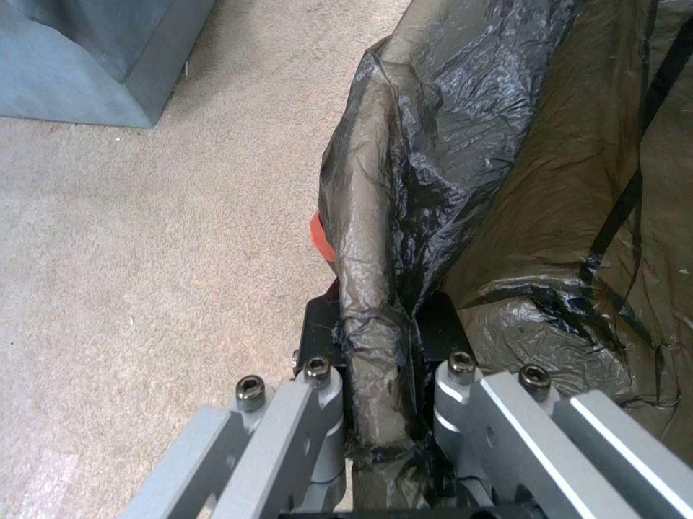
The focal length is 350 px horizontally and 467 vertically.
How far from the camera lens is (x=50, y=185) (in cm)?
52.6

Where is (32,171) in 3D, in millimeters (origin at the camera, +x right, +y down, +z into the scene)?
(-489, -106, 545)

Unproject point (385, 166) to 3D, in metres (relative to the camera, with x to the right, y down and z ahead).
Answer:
(0.013, -0.024, 0.116)

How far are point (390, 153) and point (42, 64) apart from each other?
58.2cm

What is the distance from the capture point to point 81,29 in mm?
379

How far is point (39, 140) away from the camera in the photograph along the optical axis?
0.568 m

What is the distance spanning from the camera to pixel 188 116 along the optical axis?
527mm

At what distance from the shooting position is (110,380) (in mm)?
390

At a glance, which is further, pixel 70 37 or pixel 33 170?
pixel 33 170

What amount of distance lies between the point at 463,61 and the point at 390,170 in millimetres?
37

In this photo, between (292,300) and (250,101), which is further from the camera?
(250,101)

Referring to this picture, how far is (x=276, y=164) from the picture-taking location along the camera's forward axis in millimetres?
460

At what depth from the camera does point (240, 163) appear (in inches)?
18.60

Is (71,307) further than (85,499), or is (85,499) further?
(71,307)

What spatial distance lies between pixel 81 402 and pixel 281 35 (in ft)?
1.507

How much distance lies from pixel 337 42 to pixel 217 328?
353 mm

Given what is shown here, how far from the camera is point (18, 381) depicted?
41.0 centimetres

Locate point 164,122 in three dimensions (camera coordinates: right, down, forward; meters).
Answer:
(-0.274, -0.159, 0.532)

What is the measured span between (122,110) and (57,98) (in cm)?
11.0

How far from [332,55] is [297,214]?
0.208m

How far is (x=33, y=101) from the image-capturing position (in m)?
0.547
